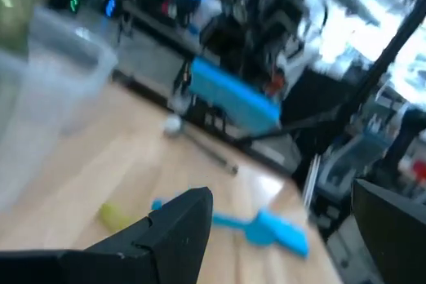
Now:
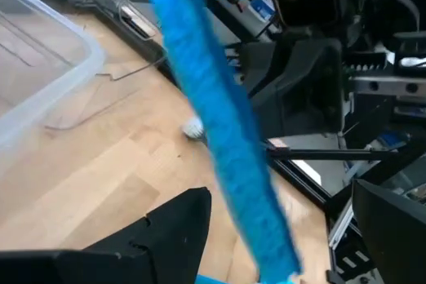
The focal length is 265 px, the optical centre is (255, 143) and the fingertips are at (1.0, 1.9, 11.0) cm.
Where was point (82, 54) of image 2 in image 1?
[92, 63]
